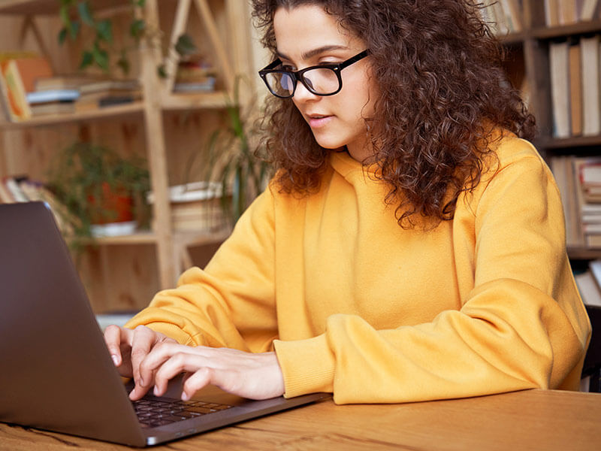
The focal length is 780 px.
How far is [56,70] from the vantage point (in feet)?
11.5

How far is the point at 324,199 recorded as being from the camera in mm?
1396

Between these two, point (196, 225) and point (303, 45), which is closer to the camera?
point (303, 45)

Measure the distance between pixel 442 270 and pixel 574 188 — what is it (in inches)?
57.1

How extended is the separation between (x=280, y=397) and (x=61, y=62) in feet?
9.63

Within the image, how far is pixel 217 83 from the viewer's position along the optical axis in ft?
9.64

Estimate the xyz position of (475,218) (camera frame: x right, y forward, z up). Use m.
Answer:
(0.26, 1.14, 0.01)

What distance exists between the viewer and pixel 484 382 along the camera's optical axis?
881 mm

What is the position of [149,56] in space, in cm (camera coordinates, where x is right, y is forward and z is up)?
(-52, 266, 58)

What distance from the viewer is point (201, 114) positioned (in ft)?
10.3

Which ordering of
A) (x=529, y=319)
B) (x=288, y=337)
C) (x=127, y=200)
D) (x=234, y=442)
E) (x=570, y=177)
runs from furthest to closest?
1. (x=127, y=200)
2. (x=570, y=177)
3. (x=288, y=337)
4. (x=529, y=319)
5. (x=234, y=442)

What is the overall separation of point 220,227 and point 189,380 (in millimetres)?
1956

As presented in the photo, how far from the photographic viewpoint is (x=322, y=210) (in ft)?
4.56

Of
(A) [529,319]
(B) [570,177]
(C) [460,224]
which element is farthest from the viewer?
(B) [570,177]

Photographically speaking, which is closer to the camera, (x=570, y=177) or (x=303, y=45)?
(x=303, y=45)

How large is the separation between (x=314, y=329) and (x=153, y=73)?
5.23ft

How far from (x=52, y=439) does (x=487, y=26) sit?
0.96 m

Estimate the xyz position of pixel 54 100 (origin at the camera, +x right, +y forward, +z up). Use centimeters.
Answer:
(-94, 298, 48)

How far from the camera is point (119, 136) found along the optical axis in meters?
3.37

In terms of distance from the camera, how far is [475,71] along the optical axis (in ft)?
4.06

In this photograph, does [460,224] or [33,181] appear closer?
[460,224]

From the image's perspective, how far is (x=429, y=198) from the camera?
45.9 inches

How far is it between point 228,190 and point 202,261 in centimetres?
28
